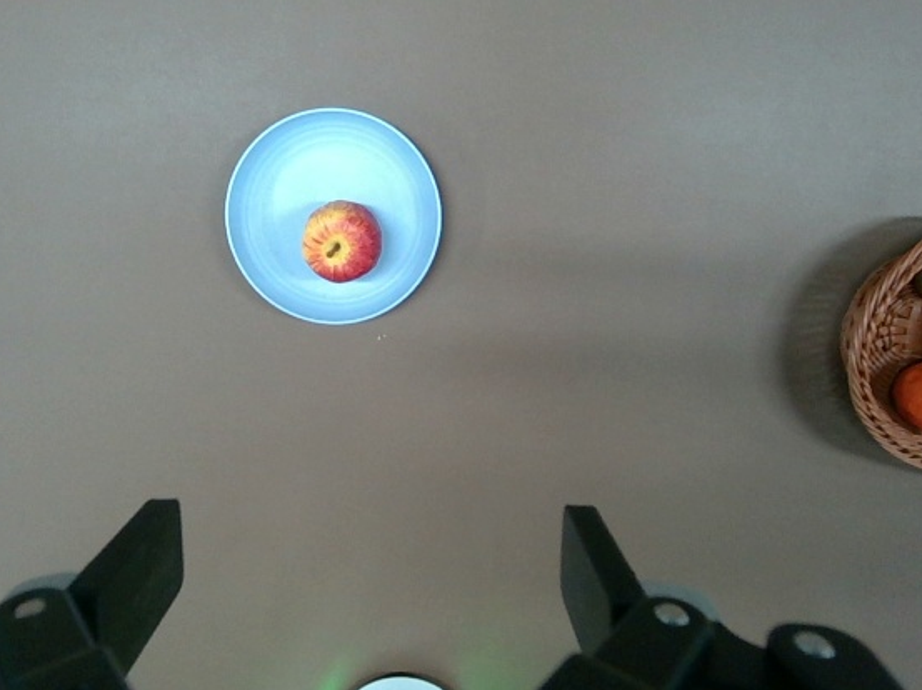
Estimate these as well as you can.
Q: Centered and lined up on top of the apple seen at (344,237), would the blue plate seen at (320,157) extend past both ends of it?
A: yes
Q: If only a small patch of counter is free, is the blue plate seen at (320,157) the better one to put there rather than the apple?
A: no
